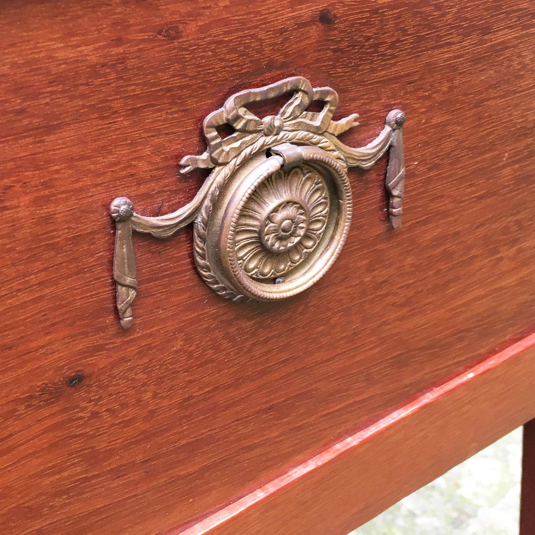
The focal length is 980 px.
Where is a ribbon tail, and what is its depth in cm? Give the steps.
Pixel: (125, 273)
Opposite edges: (123, 221), (126, 328)
Size in the image = sqrt((126 - 123)^2 + (328 - 221)^2) = 107 px
Physical size: about 3.2 cm
Depth = focal length * physical size / size in the image = 980 * 3.2 / 107 = 29.3 cm
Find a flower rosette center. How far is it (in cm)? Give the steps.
Pixel: (282, 222)
Opposite edges: (247, 275), (315, 170)
Size in the image = sqrt((315 - 247)^2 + (275 - 170)^2) = 125 px
Physical size: about 4.0 cm
Depth = focal length * physical size / size in the image = 980 * 4.0 / 125 = 31.4 cm
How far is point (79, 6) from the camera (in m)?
0.267
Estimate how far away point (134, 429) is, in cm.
32.2
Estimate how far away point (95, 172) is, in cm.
28.4
